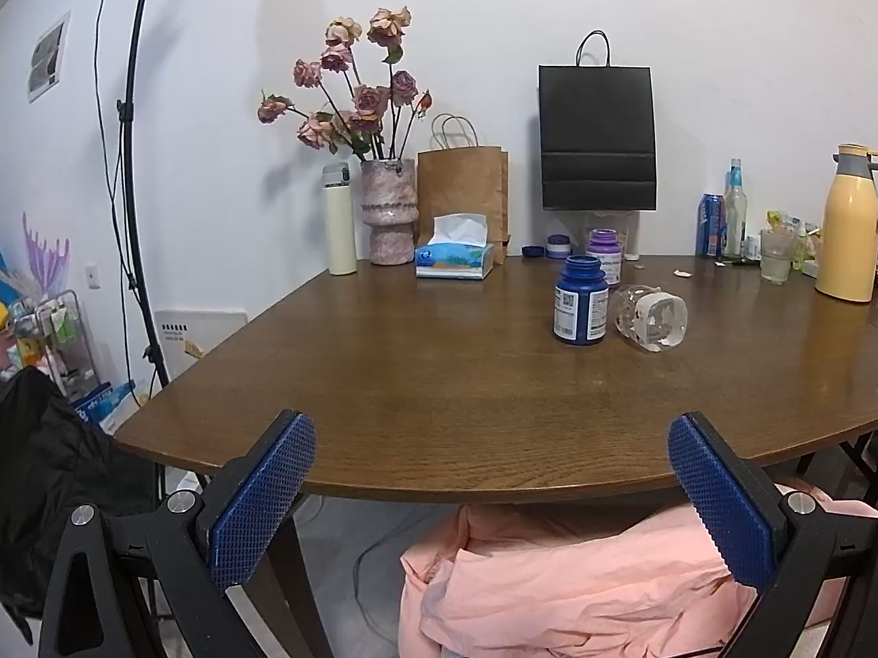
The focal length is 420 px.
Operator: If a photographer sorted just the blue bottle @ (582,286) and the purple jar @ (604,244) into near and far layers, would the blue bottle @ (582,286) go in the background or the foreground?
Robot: the foreground
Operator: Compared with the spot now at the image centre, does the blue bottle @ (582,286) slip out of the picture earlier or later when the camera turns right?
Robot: later
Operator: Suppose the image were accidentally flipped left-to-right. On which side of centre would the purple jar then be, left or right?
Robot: left
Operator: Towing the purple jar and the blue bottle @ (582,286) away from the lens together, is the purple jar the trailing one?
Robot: no
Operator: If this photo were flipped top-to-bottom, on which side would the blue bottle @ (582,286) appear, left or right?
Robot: right
